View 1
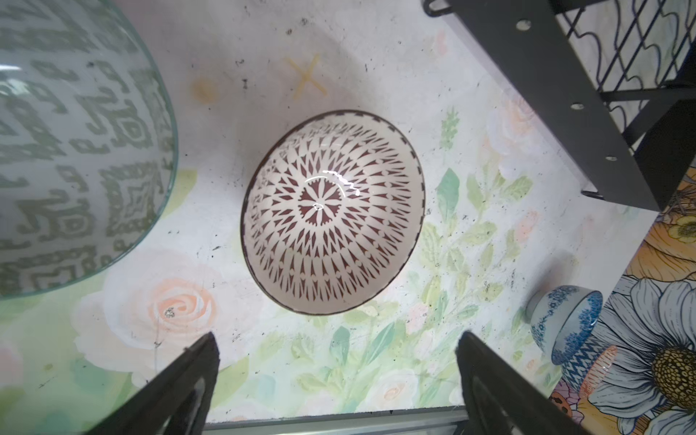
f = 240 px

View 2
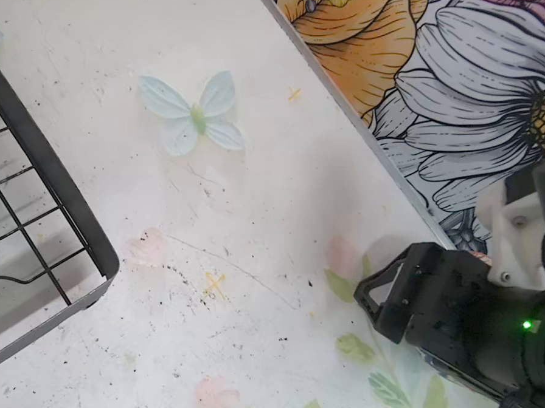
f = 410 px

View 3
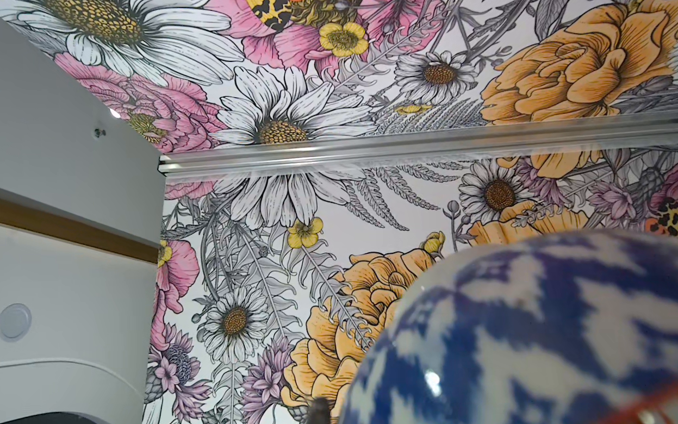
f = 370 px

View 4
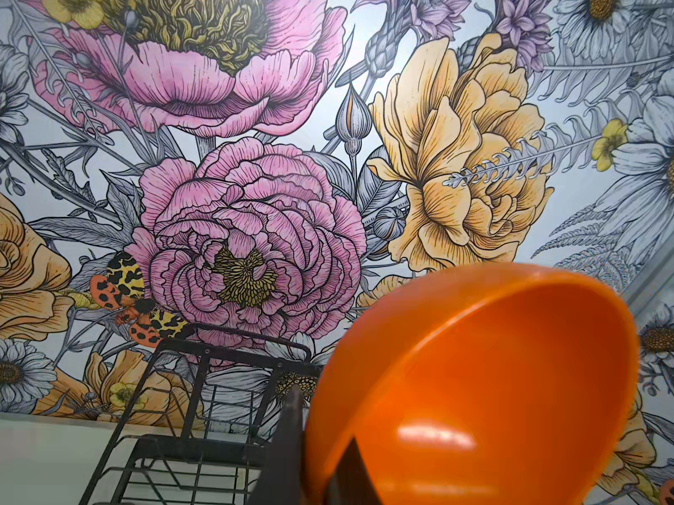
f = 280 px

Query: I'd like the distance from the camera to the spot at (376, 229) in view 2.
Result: about 18.4 inches
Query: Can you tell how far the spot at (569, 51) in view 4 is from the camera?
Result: about 15.6 inches
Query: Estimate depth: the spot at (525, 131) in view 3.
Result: about 25.6 inches
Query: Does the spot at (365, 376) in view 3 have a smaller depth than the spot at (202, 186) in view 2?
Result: yes
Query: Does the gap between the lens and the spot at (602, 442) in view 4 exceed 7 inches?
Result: no
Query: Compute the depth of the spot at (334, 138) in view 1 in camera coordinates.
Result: about 6.1 inches
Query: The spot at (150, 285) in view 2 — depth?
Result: about 12.5 inches
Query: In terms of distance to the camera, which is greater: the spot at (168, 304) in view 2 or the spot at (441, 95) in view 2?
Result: the spot at (441, 95) in view 2
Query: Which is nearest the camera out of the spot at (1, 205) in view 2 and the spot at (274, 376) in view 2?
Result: the spot at (1, 205) in view 2
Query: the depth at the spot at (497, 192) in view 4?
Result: about 18.0 inches
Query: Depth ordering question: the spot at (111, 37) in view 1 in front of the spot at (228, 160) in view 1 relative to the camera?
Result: yes
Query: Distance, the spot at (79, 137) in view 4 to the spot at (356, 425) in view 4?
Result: about 16.1 inches
